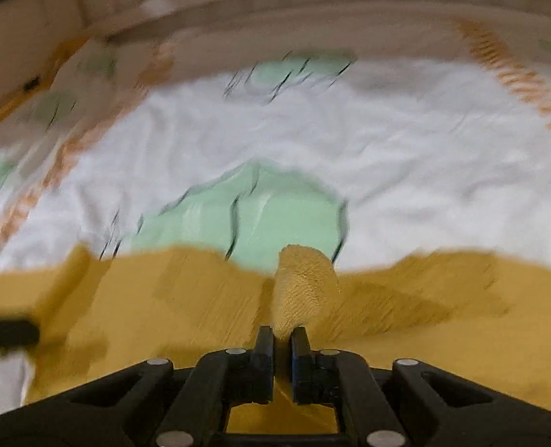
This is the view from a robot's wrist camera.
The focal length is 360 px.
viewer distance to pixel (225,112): 57.9 centimeters
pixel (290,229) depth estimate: 30.6 centimeters
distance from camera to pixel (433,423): 5.7 centimeters
